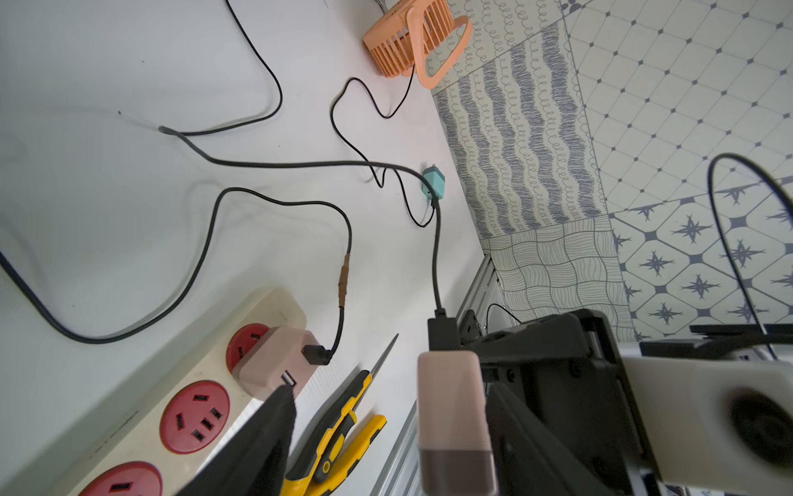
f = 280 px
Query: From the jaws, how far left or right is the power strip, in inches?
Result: Left: 4.7 inches.
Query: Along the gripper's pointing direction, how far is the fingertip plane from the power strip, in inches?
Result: ~2.2 inches.
